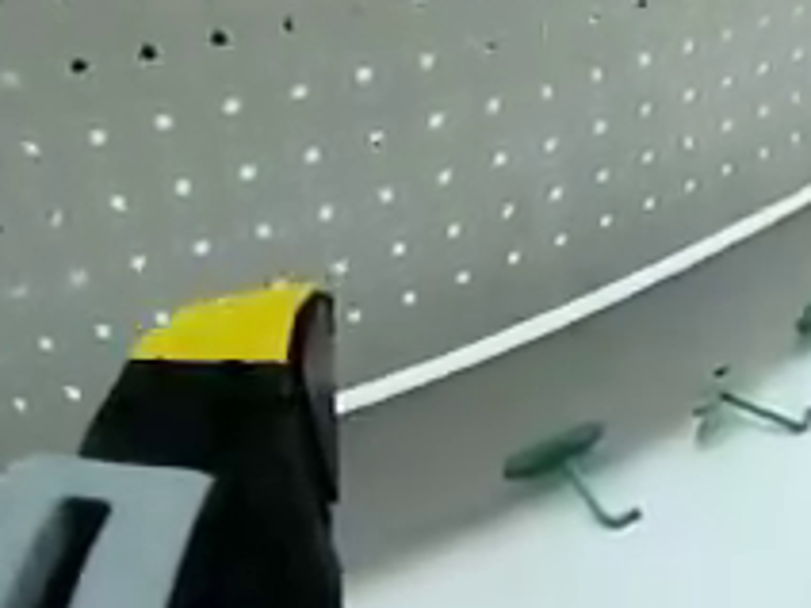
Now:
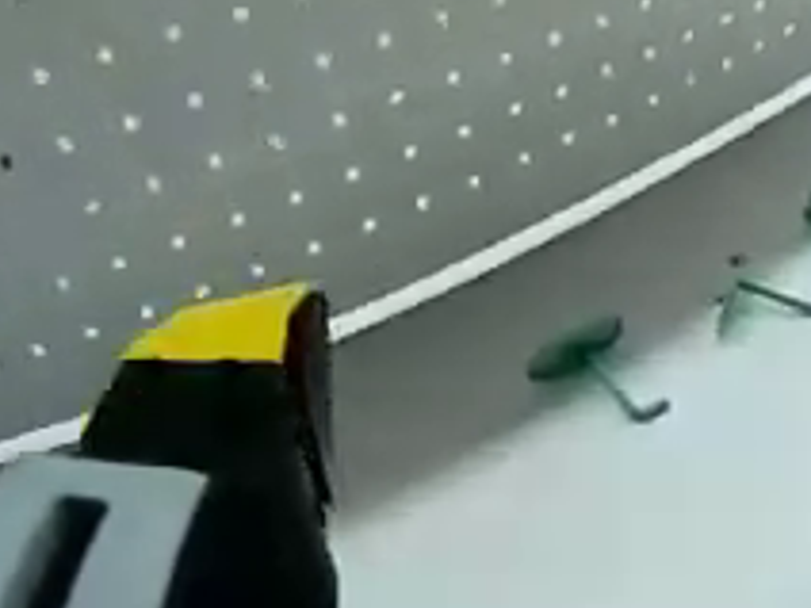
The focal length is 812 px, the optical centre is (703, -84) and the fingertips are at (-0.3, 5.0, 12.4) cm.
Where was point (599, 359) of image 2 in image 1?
[575, 463]
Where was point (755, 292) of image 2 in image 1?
[737, 405]
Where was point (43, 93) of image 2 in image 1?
[35, 167]
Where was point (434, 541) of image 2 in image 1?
out of view
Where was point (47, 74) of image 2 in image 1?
[39, 149]
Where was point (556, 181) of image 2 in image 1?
[547, 281]
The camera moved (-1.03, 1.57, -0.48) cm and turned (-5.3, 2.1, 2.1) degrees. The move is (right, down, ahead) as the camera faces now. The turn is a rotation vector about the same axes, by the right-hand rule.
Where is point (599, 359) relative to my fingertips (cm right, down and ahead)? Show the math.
In image 1: (575, 463)
Lens distortion: too large to triangulate
Estimated depth: about 28.6 cm
Right of the camera: about -4.1 cm
Down from the camera: about 17.6 cm
From the fingertips = (right, down, depth) - fingertips = (-4.1, 17.6, 28.6) - (-0.3, 5.0, 12.4) = (-3.8, 12.6, 16.2) cm
Is that point where the fingertips would close? no
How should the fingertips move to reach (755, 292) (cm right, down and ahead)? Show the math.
In image 1: (737, 405)
Lens distortion: too large to triangulate
Estimated depth: about 31.7 cm
Right of the camera: about 2.2 cm
Down from the camera: about 15.9 cm
From the fingertips = (right, down, depth) - fingertips = (2.2, 15.9, 31.7) - (-0.3, 5.0, 12.4) = (2.5, 10.9, 19.3) cm
Is that point where the fingertips would close? no
